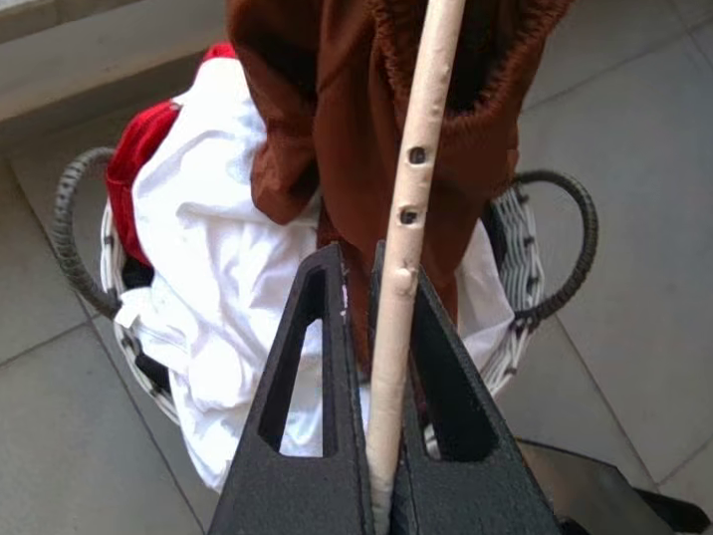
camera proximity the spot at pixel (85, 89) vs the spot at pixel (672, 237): the spot at pixel (85, 89)
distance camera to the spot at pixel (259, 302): 43.9 cm
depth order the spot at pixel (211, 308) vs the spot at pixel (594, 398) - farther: the spot at pixel (594, 398)
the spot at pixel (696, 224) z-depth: 117.3 cm
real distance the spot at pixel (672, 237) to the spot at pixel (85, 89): 95.5 cm
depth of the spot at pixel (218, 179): 43.8 cm
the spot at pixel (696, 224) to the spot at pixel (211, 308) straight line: 100.7 cm
